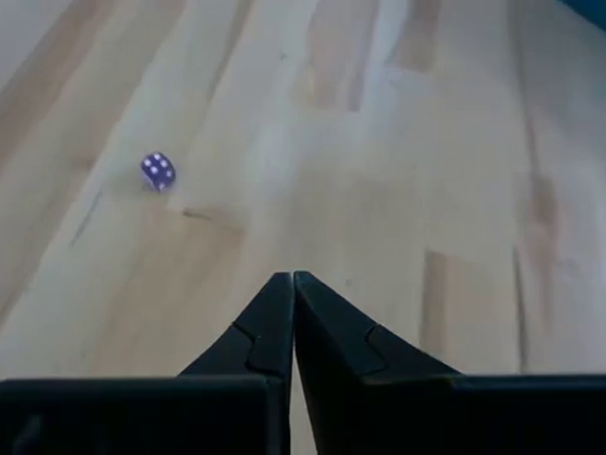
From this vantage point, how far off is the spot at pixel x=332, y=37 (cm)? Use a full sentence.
Measured from the camera, the spot at pixel x=332, y=37 is 28 centimetres away.
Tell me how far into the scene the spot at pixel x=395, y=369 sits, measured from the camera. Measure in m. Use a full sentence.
From the viewpoint of this photo, the spot at pixel x=395, y=369 is 0.06 metres away.
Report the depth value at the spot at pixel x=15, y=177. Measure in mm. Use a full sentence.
From the viewpoint of this photo, the spot at pixel x=15, y=177 is 200 millimetres away.
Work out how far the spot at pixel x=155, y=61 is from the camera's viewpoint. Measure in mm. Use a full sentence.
The spot at pixel x=155, y=61 is at a depth of 252 millimetres.
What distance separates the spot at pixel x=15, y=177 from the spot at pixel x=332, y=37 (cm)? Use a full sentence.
The vector from the spot at pixel x=15, y=177 to the spot at pixel x=332, y=37 has a length of 21 centimetres.
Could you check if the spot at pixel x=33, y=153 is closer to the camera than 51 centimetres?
yes
